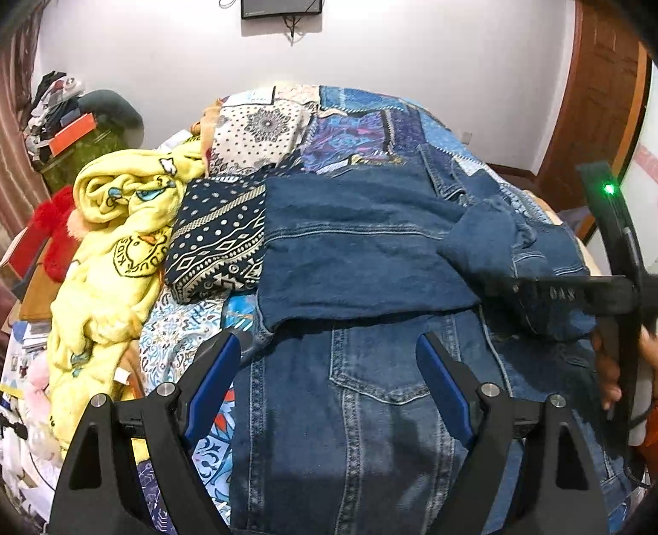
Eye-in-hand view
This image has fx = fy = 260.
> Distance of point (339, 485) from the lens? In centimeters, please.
13.2 cm
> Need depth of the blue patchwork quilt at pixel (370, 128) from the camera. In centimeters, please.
53.9 cm
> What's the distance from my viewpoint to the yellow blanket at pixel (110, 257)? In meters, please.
0.294 m
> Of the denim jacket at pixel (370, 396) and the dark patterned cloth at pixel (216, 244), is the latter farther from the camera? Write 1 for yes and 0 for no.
1
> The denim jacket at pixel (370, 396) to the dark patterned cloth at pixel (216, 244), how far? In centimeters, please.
25.9 cm
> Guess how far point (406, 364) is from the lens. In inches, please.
7.9 in
